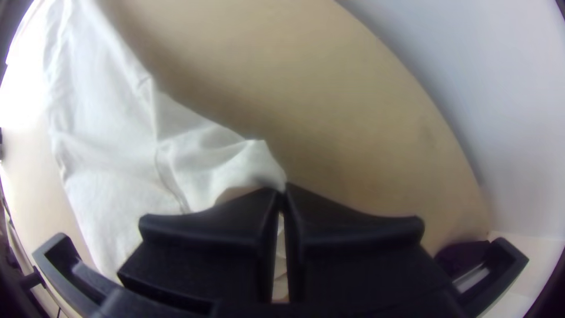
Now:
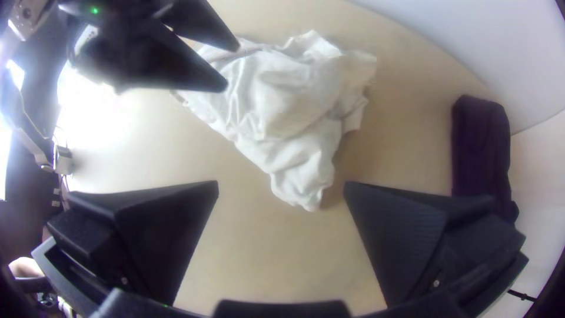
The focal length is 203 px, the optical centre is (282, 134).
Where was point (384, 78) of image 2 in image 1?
[368, 212]
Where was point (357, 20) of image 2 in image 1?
[370, 73]
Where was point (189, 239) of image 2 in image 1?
on the gripper
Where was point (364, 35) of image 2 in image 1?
[370, 110]
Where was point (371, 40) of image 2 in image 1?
[378, 127]
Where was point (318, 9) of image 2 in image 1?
[305, 25]
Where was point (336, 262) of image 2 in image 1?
out of view
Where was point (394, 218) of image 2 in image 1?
on the gripper
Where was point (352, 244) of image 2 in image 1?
out of view
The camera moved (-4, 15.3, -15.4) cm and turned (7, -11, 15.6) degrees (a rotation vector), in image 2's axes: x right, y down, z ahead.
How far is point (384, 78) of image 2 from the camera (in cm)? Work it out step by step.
Same point in image 1: (368, 212)
Lens distortion: too large to triangulate
Estimated depth ~ 29.0 cm
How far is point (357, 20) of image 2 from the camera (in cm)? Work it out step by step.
Same point in image 1: (370, 73)
Lens distortion: too large to triangulate
Estimated depth ~ 32.2 cm
